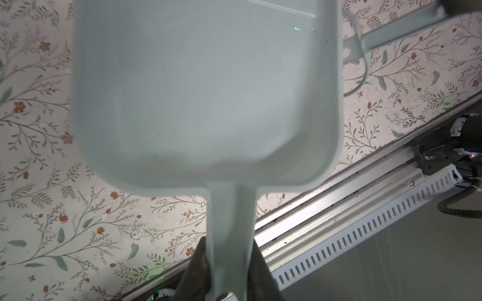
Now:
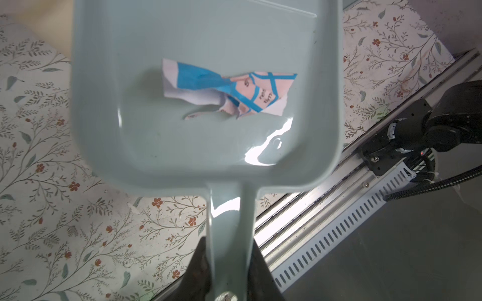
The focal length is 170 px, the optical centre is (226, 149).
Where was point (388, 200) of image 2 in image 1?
[428, 202]
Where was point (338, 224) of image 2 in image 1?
[370, 220]
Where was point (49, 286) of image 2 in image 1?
[42, 250]
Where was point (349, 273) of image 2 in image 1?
[368, 268]
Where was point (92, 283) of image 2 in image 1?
[94, 251]
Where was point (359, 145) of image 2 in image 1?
[415, 137]
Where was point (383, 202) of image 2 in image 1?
[422, 203]
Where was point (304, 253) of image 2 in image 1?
[329, 245]
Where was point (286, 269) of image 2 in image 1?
[307, 257]
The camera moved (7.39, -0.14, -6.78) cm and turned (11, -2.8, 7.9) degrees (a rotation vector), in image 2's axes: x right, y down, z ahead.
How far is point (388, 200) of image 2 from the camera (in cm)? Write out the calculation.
Match in image 1: (428, 202)
Lens distortion: small
With the camera's turn undone = (428, 202) rotated by (-11, 2.8, -7.9) degrees = (473, 211)
Shift in x = 473 − 388 = 85 px
Pixels from centre = 473 − 226 = 247 px
Depth = (focal length × move right − pixels from centre × move ahead) / shift = (170 × 7.39 − 247 × (-6.78)) / 85 = (1256.3 − (-1674.66)) / 85 = 2930.96 / 85 = 34.5 cm
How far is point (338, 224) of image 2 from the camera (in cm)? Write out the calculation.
Match in image 1: (370, 220)
Lens distortion: small
With the camera's turn undone = (370, 220) rotated by (-11, 2.8, -7.9) degrees = (413, 241)
Shift in x = 413 − 338 = 75 px
Pixels from centre = 413 − 226 = 187 px
Depth = (focal length × move right − pixels from centre × move ahead) / shift = (170 × 7.39 − 187 × (-6.78)) / 75 = (1256.3 − (-1267.86)) / 75 = 2524.16 / 75 = 33.7 cm
